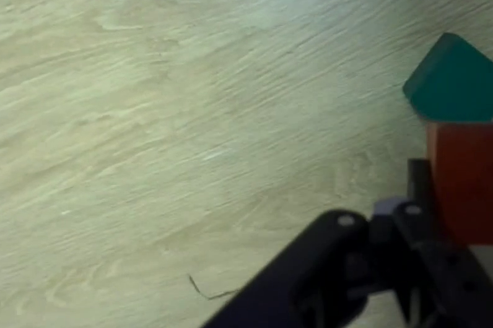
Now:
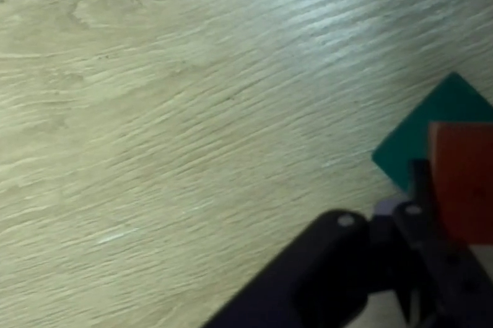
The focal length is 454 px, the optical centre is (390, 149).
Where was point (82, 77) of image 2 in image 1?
[177, 41]
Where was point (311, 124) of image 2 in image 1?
[351, 68]
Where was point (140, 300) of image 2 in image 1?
[239, 198]
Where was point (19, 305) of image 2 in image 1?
[153, 206]
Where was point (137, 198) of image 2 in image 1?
[229, 128]
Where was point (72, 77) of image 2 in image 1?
[170, 42]
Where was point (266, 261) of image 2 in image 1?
[324, 166]
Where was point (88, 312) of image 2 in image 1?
[203, 208]
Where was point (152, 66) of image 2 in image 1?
[229, 30]
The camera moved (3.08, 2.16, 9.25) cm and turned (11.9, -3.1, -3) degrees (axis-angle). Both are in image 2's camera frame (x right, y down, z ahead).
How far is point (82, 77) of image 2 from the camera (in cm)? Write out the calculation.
In image 1: (177, 41)
Lens distortion: small
Without the rotation = (177, 41) rotated by (-11.9, 3.1, 3) degrees = (215, 129)
Parallax in x = 215 − 82 = 133 px
Pixels from centre = 215 − 390 = -175 px
Depth = (focal length × move right − pixels from centre × move ahead) ÷ parallax = (454 × 3.08 − (-175) × 9.25) ÷ 133 = (1398.32 − (-1618.75)) ÷ 133 = 3017.07 ÷ 133 = 22.7 cm
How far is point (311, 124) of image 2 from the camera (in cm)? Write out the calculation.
In image 1: (351, 68)
Lens distortion: small
Without the rotation = (351, 68) rotated by (-11.9, 3.1, 3) degrees = (378, 162)
Parallax in x = 378 − 311 = 67 px
Pixels from centre = 378 − 390 = -12 px
Depth = (focal length × move right − pixels from centre × move ahead) ÷ parallax = (454 × 3.08 − (-12) × 9.25) ÷ 67 = (1398.32 − (-111)) ÷ 67 = 1509.32 ÷ 67 = 22.5 cm
